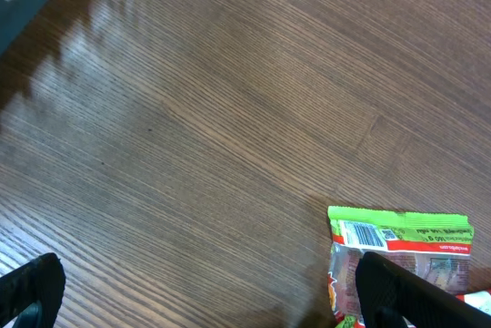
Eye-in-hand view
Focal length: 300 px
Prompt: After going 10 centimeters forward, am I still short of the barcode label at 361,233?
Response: Yes

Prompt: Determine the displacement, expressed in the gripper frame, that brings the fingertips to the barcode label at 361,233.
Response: 13.0 centimeters to the right, 9.3 centimeters down, 13.2 centimeters forward

